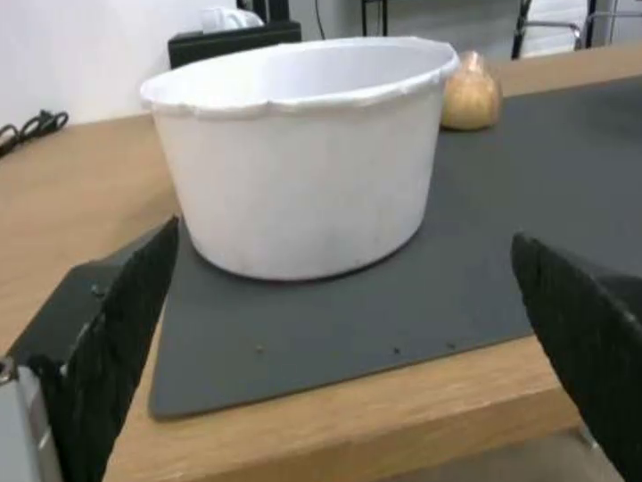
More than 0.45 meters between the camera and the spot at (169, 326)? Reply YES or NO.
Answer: NO
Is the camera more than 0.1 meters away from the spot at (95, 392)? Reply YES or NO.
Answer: NO
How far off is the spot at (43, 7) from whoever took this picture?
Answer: 0.667 meters
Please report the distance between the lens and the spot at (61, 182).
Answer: 0.480 meters
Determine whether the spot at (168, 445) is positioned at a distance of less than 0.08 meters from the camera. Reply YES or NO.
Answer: NO
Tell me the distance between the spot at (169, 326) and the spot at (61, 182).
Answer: 0.318 meters
